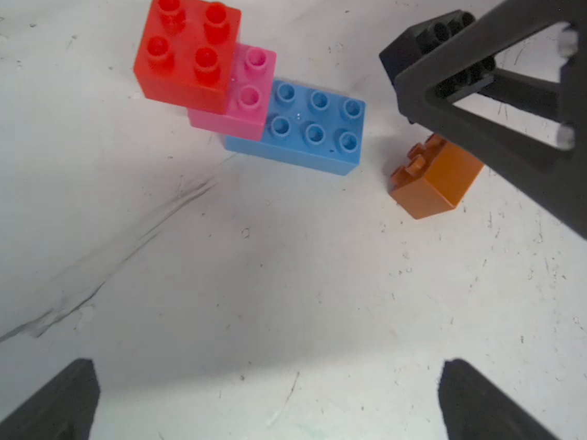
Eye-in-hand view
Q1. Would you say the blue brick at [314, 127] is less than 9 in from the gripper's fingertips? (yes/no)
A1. yes

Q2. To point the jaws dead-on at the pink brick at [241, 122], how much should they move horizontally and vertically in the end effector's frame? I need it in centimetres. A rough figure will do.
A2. 1 cm left, then 5 cm up

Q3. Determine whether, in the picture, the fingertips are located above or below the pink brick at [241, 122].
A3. below

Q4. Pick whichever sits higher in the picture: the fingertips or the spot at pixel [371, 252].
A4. the spot at pixel [371, 252]

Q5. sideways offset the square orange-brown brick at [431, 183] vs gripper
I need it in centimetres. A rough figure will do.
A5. 7 cm right

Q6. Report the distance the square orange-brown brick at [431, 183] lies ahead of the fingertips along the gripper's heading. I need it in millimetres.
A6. 74 mm

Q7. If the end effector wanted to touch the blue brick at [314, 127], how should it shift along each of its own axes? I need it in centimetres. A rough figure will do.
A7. 2 cm right, then 4 cm up, then 9 cm forward

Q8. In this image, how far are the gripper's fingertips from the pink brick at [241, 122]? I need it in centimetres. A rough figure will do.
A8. 8 cm

